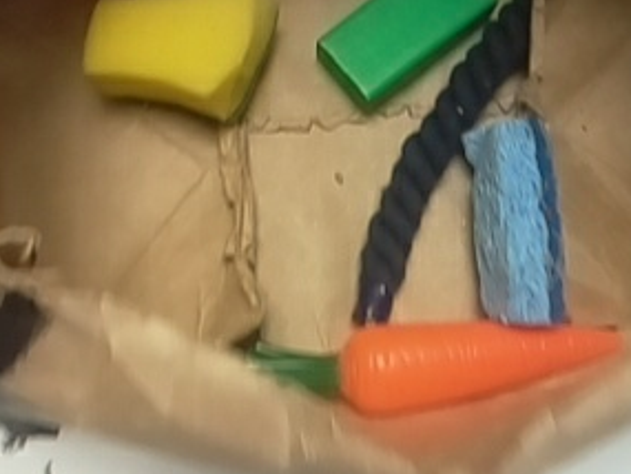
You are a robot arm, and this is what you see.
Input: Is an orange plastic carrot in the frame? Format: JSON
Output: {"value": true}
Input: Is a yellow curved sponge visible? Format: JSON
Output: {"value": true}
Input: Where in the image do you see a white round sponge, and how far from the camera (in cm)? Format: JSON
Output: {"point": null, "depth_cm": null}
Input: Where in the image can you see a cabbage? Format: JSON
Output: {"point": null}
